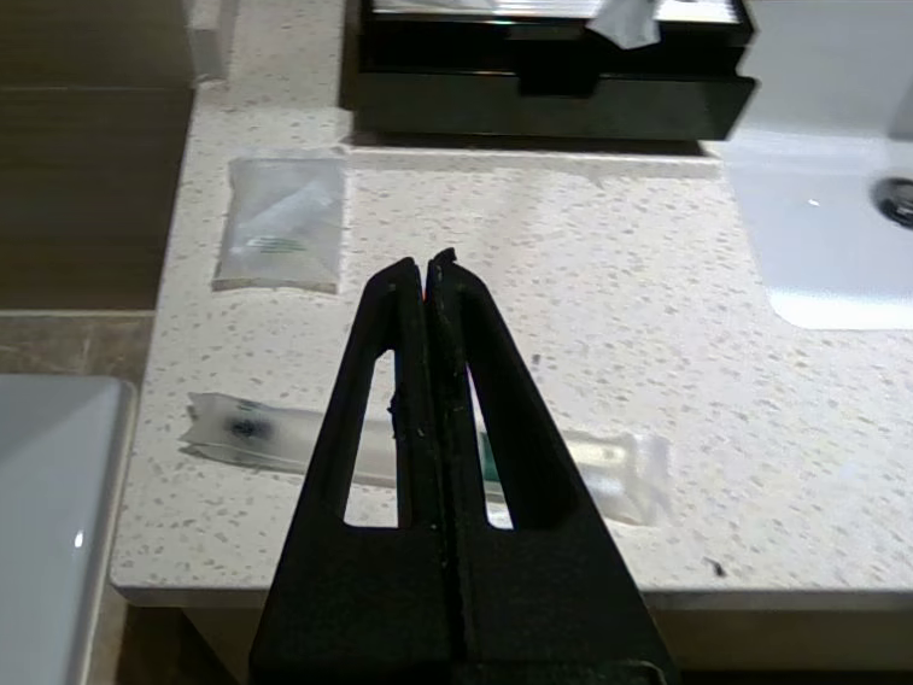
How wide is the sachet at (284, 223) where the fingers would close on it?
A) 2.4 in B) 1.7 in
A

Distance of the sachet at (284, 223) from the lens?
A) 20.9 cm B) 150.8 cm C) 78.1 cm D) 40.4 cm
D

